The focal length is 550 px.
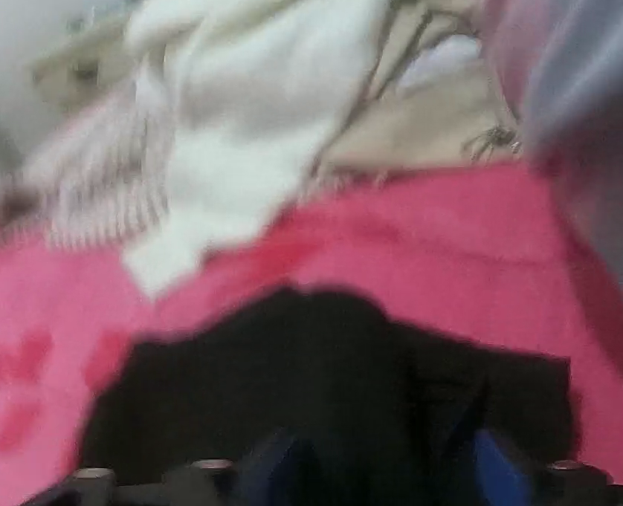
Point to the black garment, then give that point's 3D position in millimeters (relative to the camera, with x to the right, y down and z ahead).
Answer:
[317,377], at (2, 42, 186)

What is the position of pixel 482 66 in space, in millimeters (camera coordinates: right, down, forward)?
(103, -119, 324)

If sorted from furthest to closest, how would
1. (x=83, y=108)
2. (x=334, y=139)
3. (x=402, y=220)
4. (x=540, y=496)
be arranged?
(x=83, y=108)
(x=334, y=139)
(x=402, y=220)
(x=540, y=496)

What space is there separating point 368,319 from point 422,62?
0.628 feet

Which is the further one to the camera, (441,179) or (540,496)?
(441,179)

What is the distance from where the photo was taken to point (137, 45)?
0.433 metres

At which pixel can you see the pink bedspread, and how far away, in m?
[20, 361], 0.356 m

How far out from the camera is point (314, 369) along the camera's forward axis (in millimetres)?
190

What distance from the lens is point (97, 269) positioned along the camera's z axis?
399 mm

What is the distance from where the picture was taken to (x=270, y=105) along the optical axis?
1.114ft

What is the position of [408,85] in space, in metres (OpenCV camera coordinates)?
(0.056, -0.102, 0.323)

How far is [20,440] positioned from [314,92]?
0.275m

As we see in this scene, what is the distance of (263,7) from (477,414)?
0.935 feet

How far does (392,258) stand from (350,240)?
0.033 meters

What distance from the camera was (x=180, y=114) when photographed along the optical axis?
38.1cm

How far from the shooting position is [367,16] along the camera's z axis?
0.317m

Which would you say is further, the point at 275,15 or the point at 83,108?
the point at 83,108

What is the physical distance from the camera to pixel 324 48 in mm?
322

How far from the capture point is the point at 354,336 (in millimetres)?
199
